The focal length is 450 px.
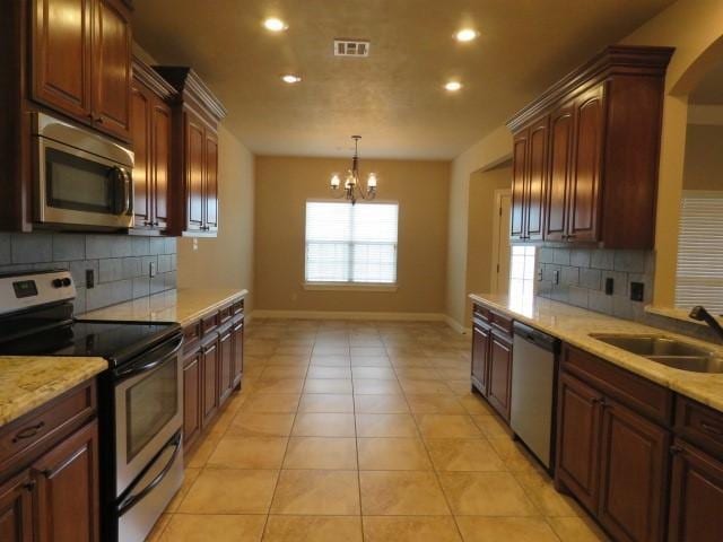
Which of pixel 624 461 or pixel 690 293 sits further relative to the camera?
pixel 690 293

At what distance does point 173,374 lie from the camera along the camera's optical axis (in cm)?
233

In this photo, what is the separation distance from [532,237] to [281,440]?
2483 millimetres

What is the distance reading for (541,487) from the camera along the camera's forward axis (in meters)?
2.58

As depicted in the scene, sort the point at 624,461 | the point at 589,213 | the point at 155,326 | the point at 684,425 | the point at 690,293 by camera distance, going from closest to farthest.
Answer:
the point at 684,425, the point at 624,461, the point at 155,326, the point at 589,213, the point at 690,293

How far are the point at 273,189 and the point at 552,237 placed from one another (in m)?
5.34

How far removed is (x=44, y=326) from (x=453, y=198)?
20.8 ft

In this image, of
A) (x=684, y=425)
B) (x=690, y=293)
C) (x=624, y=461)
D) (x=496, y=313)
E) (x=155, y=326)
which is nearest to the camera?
(x=684, y=425)

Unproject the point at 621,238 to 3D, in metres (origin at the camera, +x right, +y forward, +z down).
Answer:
(1.55, 2.67, -0.19)

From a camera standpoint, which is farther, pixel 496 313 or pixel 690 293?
pixel 690 293

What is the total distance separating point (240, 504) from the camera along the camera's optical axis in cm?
235

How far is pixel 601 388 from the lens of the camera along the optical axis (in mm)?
2080

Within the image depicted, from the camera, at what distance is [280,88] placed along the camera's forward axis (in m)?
4.11

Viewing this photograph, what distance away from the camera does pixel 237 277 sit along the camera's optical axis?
6.46m

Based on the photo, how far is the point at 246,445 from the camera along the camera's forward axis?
3.01m

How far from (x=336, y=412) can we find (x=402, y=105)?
3.02 metres

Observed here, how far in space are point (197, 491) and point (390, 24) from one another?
302 centimetres

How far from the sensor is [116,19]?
7.13 feet

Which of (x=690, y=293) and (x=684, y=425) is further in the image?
(x=690, y=293)

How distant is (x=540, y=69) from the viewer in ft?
11.5

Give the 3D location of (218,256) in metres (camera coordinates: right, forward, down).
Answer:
(-1.75, 5.48, -0.17)

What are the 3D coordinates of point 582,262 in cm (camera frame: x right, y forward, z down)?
(170, 345, -7)

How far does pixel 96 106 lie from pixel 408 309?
6305 mm
